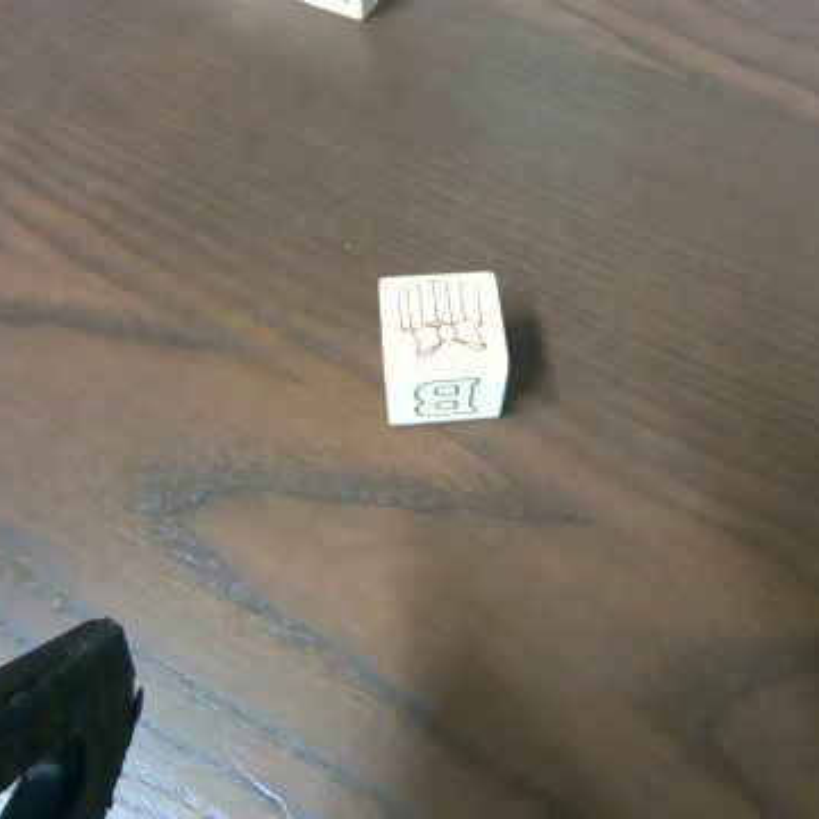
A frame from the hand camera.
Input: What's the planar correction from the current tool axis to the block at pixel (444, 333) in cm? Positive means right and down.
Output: [-0.9, -1.2]
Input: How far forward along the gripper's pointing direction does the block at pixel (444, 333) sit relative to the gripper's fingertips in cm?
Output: 10.2
